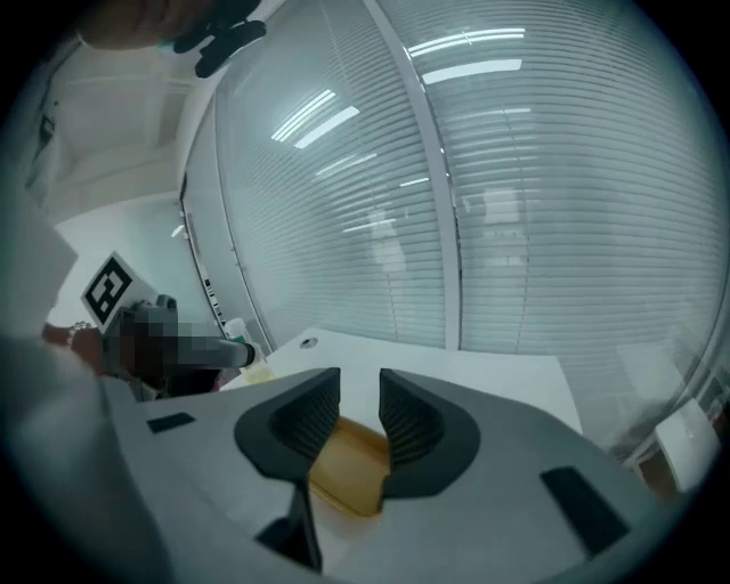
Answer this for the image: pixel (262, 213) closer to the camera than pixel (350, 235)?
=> nope
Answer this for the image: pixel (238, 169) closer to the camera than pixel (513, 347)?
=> nope
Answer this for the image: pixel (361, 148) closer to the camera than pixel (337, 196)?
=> yep
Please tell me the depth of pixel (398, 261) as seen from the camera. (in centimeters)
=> around 43.0 centimetres
